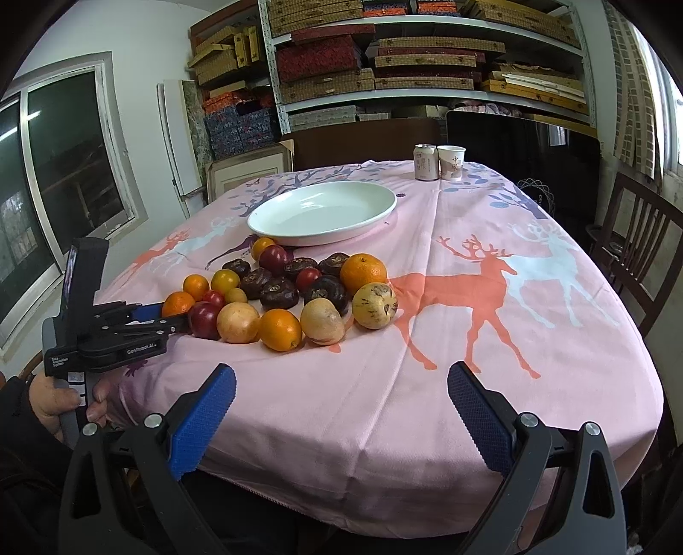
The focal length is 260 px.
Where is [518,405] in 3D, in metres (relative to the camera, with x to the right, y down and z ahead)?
(0.120, 0.078, 0.139)

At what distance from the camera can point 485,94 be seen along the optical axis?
94.3 cm

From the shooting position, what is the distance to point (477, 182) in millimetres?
529

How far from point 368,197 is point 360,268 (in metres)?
0.275

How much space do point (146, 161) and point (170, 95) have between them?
1.558ft

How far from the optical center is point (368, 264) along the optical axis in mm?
255

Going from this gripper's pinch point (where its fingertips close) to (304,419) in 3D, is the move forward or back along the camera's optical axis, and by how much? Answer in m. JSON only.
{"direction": "forward", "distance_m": 0.025}

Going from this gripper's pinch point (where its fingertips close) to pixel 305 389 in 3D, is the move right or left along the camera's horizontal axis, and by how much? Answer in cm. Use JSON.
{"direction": "left", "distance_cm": 2.8}

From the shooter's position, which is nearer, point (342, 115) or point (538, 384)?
point (538, 384)

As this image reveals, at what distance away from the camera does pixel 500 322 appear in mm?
208

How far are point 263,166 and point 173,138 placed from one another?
664 mm

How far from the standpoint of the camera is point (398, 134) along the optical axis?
1.189 meters

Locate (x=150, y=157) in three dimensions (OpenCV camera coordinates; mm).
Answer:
(-1137, -788, 1087)

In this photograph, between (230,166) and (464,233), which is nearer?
(464,233)

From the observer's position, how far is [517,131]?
3.022ft

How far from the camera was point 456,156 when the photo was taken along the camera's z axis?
528 mm

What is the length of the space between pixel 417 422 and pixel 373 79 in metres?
1.493

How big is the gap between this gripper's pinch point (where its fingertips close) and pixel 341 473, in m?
0.077

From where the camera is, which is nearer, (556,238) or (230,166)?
(556,238)

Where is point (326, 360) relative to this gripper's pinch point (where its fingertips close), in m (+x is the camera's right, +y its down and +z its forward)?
(-0.014, 0.017, 0.071)

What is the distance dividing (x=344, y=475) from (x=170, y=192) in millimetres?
1744

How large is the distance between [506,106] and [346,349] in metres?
1.626

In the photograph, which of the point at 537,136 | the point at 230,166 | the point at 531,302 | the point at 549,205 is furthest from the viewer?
the point at 230,166

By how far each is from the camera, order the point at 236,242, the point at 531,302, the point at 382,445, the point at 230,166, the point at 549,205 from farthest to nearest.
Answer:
1. the point at 230,166
2. the point at 549,205
3. the point at 236,242
4. the point at 531,302
5. the point at 382,445

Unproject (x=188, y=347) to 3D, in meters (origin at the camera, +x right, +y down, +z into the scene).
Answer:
(-0.151, 0.055, 0.222)

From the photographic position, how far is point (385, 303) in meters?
0.218

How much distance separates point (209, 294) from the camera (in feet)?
0.884
